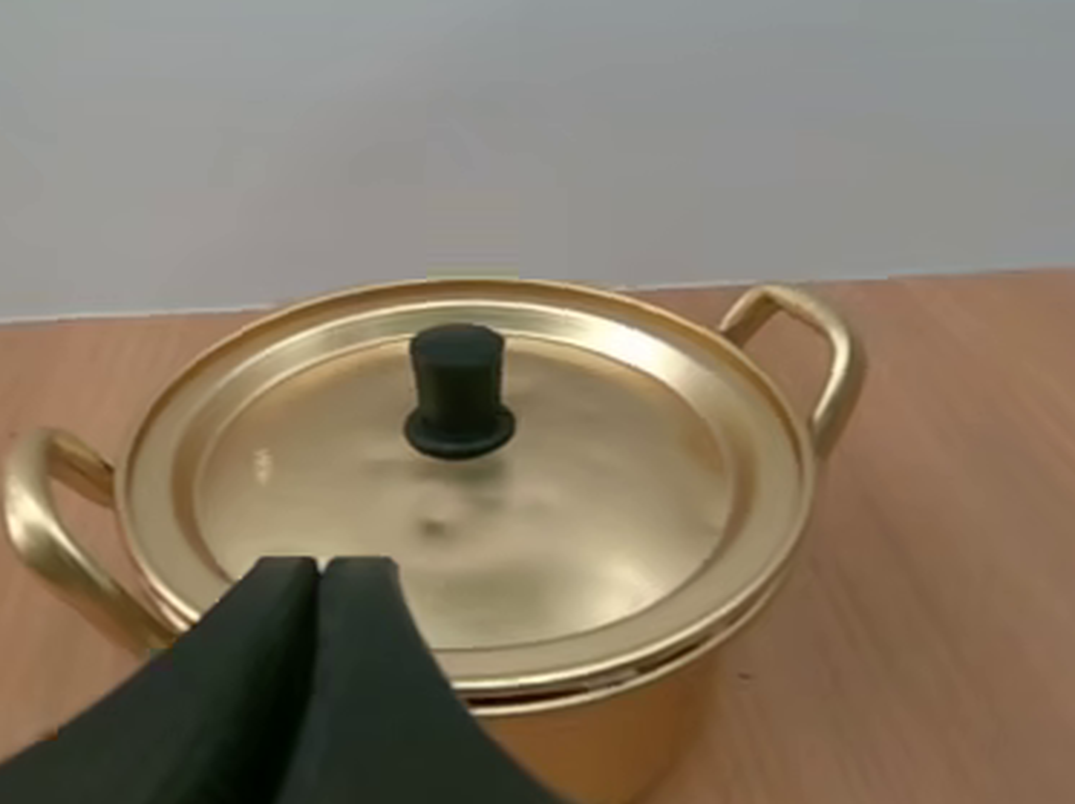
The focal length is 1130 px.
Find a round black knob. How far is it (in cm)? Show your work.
Pixel: (462, 419)
Endpoints: (459, 324), (459, 459)
Size in pixels = 459 - 324 = 135 px
Real size ≈ 3.2 cm
Distance from the camera = focal length × real size / size in pixels = 1130 × 3.2 / 135 = 26.8 cm
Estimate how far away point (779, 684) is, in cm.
30.1
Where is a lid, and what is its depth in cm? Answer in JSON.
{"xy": [577, 471], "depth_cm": 26.4}
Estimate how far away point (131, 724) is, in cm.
8.0
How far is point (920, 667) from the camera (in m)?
0.30
